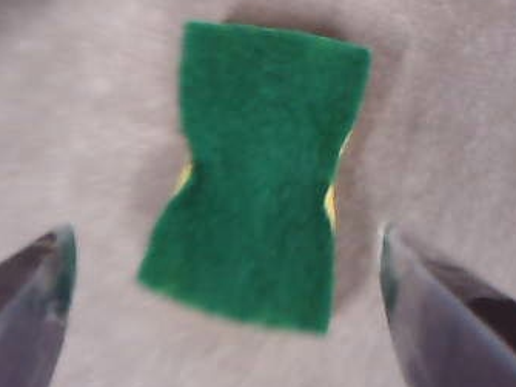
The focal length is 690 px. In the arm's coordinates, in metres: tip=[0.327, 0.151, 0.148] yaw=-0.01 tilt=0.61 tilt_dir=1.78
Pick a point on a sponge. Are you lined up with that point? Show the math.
Sponge: pixel (259, 173)
Going straight down, the gripper lands at: (271, 252)
Error right in the picture: about -0.004 m
Error up in the picture: about 0.026 m
Picture right, in the arm's axes = (cos(yaw), sin(yaw)) = (cos(-0.01), sin(-0.01)) = (1.000, -0.010)
Picture up, in the arm's axes = (-sin(yaw), cos(yaw)) = (0.010, 1.000)
Move = error right * picture right + error up * picture up = -0.004 * (1.000, -0.010) + 0.026 * (0.010, 1.000) = (-0.004, 0.026) m
New position = tip + move = (0.327, 0.151) + (-0.004, 0.026) = (0.323, 0.177) m
Distance to move = sqrt((-0.004)^2 + 0.026^2) = 0.026 m
Lined up (within 0.02 m)? 0.026 >= 0.02, so no
